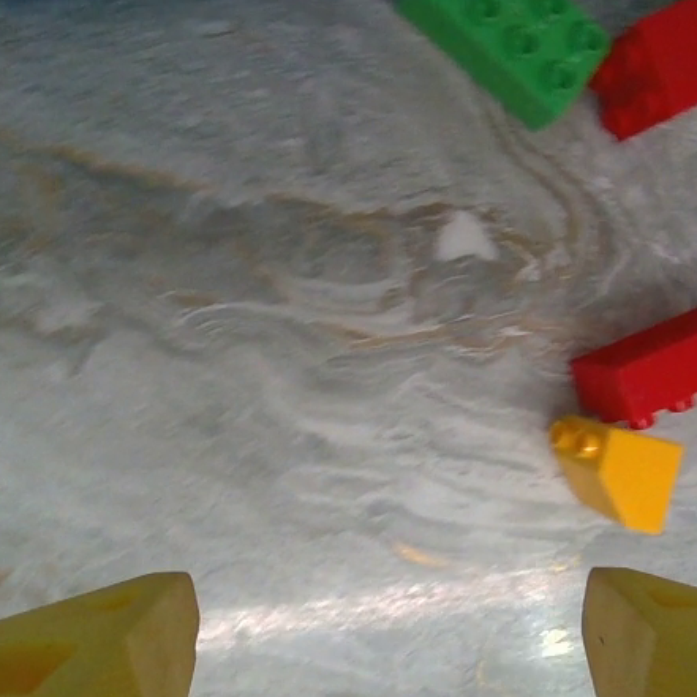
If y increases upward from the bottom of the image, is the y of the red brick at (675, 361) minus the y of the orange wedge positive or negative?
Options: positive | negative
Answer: positive
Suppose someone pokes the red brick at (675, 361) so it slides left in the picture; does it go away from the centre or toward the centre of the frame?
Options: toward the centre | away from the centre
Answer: toward the centre
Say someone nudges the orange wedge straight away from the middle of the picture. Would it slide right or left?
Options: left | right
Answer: right
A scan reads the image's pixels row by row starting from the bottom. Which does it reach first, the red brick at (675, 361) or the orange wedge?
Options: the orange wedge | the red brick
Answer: the orange wedge
